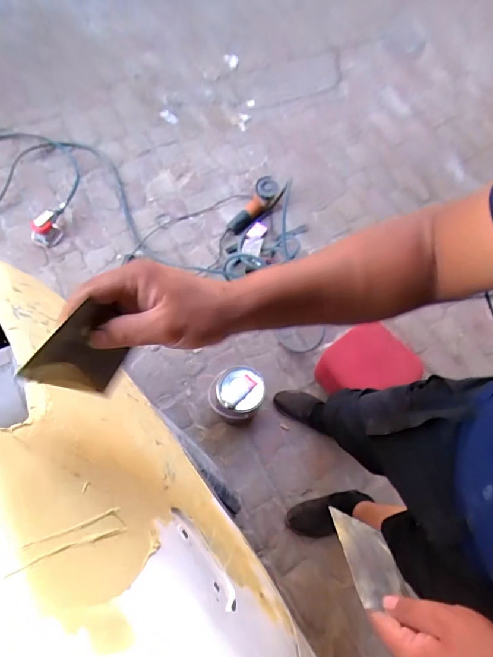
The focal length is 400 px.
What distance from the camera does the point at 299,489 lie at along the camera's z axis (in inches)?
50.87

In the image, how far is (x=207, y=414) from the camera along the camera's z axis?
133.6cm

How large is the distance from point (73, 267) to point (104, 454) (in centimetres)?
132.4

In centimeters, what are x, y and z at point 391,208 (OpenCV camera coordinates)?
(66.3, -54.9, 181.8)

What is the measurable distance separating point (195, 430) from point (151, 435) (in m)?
0.795

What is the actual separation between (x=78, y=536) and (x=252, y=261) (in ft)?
4.334

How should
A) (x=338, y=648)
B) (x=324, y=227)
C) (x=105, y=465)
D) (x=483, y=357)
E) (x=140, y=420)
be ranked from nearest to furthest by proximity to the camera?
1. (x=105, y=465)
2. (x=140, y=420)
3. (x=338, y=648)
4. (x=483, y=357)
5. (x=324, y=227)

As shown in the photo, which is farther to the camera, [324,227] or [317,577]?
[324,227]

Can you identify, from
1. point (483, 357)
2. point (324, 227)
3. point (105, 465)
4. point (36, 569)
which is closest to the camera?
point (36, 569)

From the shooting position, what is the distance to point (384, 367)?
1228 mm

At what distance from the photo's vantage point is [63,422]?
40.3 centimetres

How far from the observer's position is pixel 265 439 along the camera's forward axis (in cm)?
135.0

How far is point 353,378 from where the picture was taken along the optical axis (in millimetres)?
1234

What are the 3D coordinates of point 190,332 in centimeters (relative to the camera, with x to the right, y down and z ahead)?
(-4.6, 0.3, 33.0)

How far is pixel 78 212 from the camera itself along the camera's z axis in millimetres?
1689

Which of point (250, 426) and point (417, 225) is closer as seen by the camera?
point (417, 225)

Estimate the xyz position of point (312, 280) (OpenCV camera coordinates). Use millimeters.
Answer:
(64, -47, 388)

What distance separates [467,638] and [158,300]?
394mm

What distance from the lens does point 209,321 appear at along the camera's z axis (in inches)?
13.21

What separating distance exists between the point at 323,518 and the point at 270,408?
38.0cm

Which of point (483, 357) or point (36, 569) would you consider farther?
point (483, 357)

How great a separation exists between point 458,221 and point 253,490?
1096 millimetres

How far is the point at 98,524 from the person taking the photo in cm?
33.7
